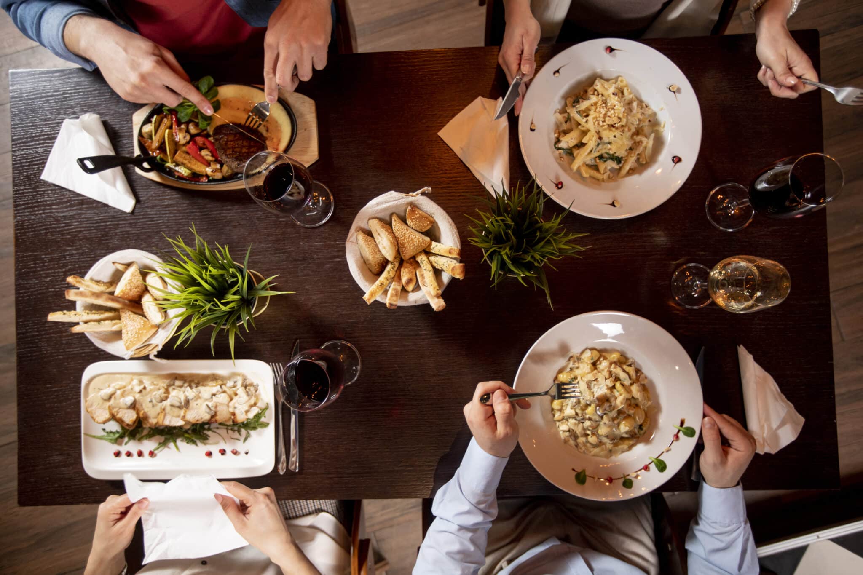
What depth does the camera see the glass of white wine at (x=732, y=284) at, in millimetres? 859 millimeters
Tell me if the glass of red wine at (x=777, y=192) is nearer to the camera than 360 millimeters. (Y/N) N
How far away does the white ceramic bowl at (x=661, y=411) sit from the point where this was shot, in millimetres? 876 millimeters
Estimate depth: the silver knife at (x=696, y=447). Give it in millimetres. 896 millimeters
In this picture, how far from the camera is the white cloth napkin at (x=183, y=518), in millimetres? 919 millimeters
